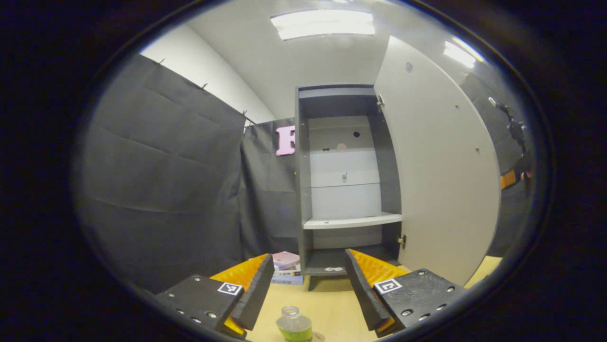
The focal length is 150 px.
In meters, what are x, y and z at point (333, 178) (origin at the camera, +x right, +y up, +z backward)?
(0.157, -0.031, -0.778)

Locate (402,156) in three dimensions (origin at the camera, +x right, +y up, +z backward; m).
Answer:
(0.328, 0.063, -0.418)

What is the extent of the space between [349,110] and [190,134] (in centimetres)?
105.2

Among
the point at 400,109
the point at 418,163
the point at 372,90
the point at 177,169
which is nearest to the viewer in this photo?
the point at 418,163

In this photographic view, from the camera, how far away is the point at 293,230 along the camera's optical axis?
3.402 ft

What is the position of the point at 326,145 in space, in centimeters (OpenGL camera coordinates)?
(13.1, 17.6, -82.4)

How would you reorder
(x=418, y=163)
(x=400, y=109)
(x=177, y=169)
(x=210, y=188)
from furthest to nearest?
(x=210, y=188), (x=177, y=169), (x=400, y=109), (x=418, y=163)

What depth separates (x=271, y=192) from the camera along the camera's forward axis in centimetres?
115.8

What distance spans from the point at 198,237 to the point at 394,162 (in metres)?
1.181

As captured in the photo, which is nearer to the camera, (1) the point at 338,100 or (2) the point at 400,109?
(2) the point at 400,109

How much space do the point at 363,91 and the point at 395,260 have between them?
32.26 inches

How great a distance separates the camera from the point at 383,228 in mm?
633

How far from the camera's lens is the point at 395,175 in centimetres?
52.2

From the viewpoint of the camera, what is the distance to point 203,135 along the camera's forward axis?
93.1 cm

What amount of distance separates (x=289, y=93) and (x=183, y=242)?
2.863m

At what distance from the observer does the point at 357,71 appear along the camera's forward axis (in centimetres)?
176.9

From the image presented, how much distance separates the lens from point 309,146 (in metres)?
0.834

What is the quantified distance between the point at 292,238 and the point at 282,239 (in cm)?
7.5

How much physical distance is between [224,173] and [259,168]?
0.303m

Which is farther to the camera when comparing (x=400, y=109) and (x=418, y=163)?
(x=400, y=109)

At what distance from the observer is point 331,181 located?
0.776 meters

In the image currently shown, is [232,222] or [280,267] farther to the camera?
[232,222]

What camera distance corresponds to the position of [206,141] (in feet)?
3.141
